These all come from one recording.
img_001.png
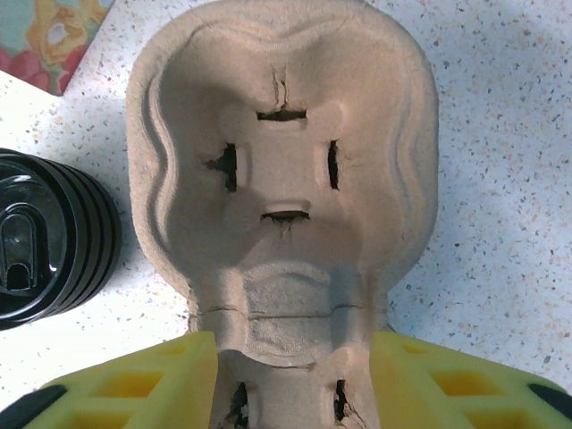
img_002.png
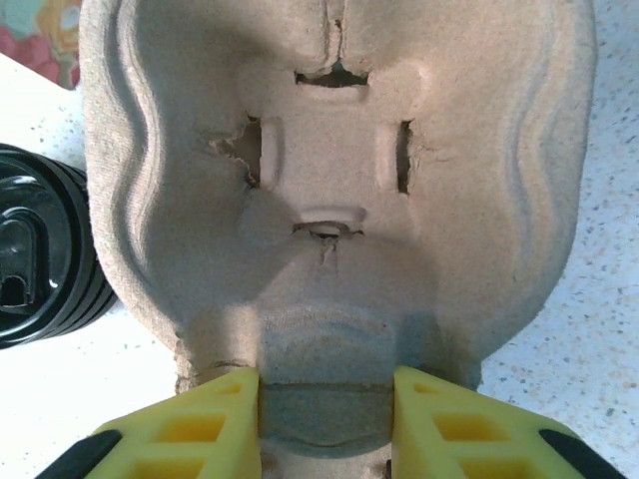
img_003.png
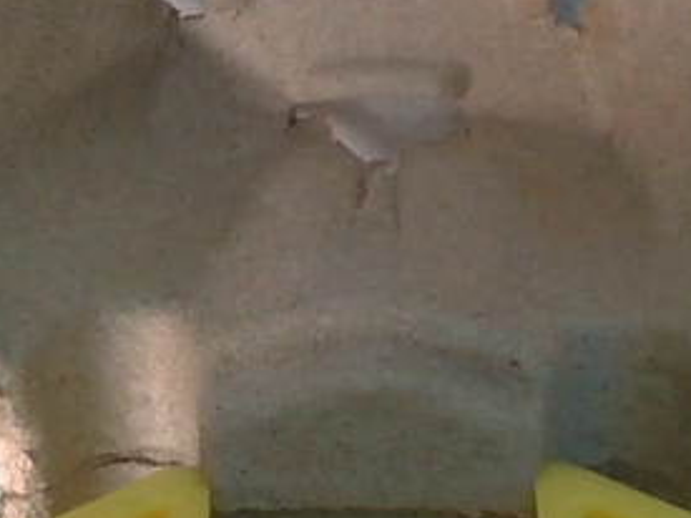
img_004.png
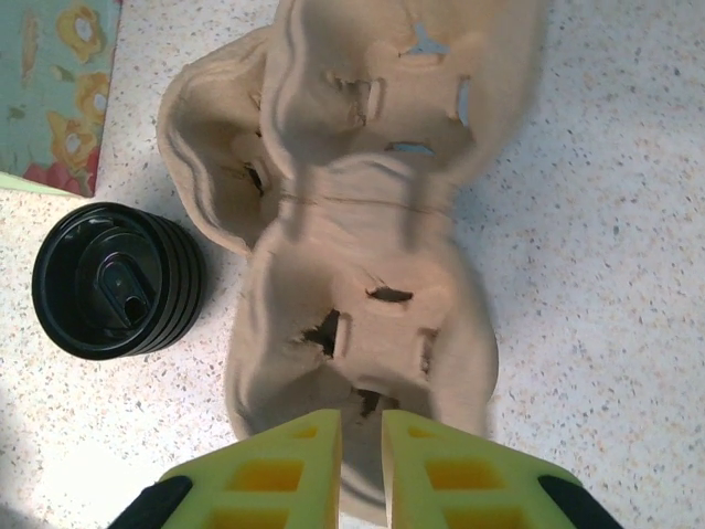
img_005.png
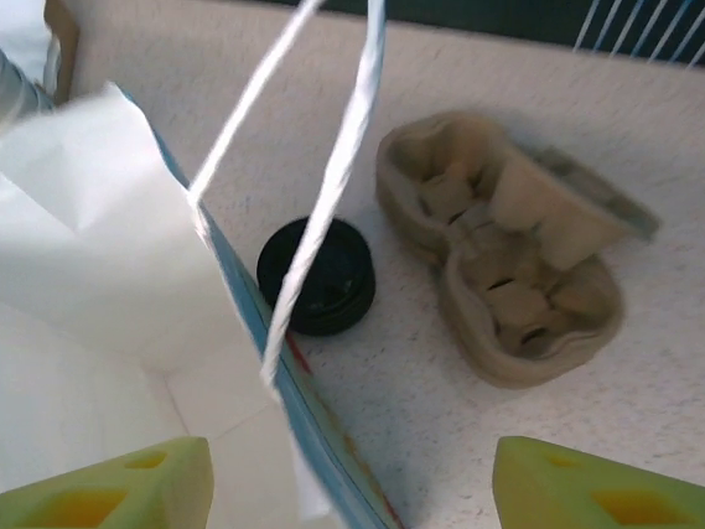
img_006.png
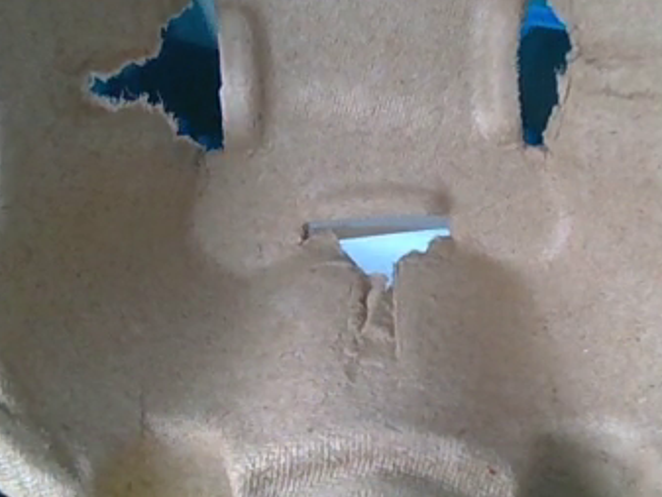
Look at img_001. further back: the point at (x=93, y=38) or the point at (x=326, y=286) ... The point at (x=93, y=38).
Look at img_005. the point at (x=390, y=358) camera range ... 15.6 inches.
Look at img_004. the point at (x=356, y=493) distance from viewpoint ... 5.7 inches.
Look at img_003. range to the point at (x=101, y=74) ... 4.0 inches.
